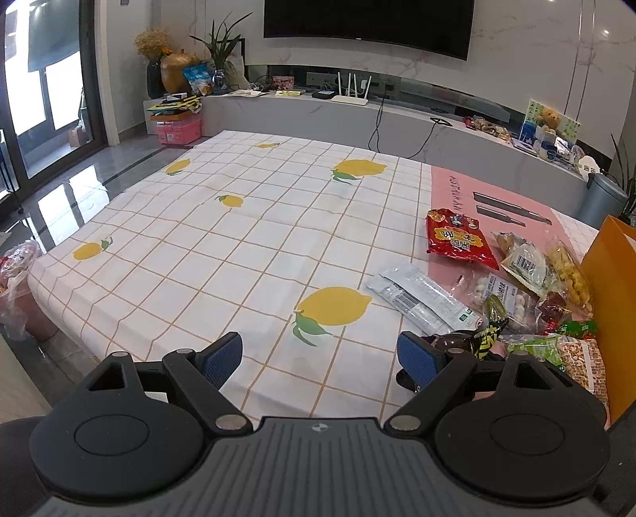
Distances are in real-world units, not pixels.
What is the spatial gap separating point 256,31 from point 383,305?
6.380 ft

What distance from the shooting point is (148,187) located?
0.430 metres

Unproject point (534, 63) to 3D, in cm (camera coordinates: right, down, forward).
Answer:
(117.8, -110.0, 100.5)

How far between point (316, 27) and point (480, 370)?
1.790 meters

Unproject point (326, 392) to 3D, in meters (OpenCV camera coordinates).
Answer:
(0.005, 0.094, 0.206)

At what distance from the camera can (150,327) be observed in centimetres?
23.3

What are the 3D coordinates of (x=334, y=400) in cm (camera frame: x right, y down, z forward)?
(1.1, 9.9, 20.1)

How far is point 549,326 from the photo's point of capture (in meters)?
0.226

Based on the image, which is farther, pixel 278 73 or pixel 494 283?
pixel 278 73

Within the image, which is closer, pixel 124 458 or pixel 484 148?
pixel 124 458

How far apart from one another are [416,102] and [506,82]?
567 mm

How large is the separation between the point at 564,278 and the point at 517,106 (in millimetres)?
1557

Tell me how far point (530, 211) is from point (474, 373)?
1.672 ft

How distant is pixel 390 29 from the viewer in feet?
3.784

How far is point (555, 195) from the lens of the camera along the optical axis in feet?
3.956

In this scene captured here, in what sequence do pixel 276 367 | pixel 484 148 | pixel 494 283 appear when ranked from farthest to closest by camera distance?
pixel 484 148 → pixel 494 283 → pixel 276 367

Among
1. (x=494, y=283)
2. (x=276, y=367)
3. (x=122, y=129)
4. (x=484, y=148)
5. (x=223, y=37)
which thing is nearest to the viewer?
(x=276, y=367)

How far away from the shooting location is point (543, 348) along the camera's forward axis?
0.191 meters

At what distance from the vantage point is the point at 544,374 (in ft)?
0.225

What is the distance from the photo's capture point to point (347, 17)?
1174 mm

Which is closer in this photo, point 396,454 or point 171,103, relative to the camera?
point 396,454

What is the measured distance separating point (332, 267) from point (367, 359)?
0.358ft

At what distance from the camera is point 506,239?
1.053 feet
